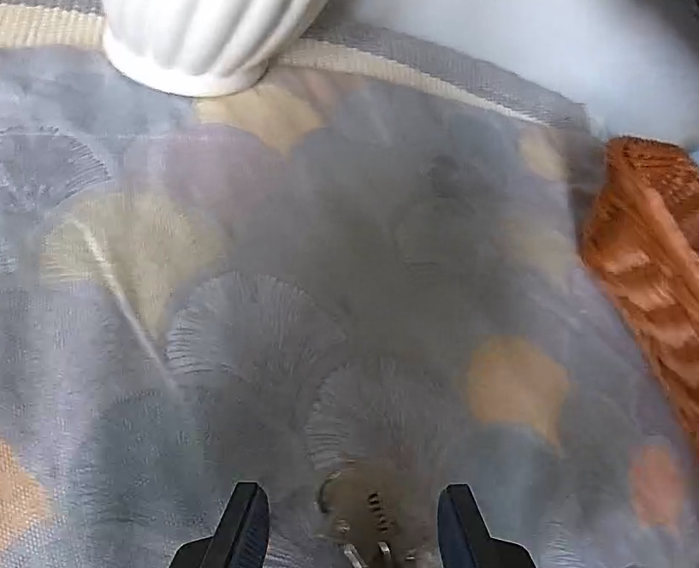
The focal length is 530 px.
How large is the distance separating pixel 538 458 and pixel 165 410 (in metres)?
0.130

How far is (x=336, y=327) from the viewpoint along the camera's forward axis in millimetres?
167

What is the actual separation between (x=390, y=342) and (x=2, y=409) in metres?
0.120

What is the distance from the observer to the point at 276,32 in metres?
0.180

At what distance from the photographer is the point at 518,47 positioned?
1.177 ft

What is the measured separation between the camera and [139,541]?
104mm

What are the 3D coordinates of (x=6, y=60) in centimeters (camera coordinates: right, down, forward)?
(-13.3, -9.3, 16.2)

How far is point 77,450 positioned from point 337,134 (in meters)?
0.166

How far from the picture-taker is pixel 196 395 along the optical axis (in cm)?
13.2

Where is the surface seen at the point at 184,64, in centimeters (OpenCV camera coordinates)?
(-6.2, -8.5, 18.2)

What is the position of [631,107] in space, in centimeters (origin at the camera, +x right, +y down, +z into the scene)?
(27.6, -18.5, 45.3)

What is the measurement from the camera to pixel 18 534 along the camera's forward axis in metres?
0.091

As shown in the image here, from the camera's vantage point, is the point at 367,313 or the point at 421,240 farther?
the point at 421,240

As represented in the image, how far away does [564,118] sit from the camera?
377 millimetres

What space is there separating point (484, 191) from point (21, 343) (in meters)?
0.216

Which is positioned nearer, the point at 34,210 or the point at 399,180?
the point at 34,210

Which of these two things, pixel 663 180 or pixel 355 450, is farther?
pixel 663 180

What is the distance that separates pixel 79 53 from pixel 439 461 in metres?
0.207

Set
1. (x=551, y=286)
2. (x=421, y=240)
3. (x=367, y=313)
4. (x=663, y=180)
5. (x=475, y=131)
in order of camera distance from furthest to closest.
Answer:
(x=663, y=180) → (x=475, y=131) → (x=551, y=286) → (x=421, y=240) → (x=367, y=313)

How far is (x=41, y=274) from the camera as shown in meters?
0.130

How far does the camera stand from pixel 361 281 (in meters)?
0.184

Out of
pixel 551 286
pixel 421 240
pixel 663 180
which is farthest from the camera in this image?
pixel 663 180
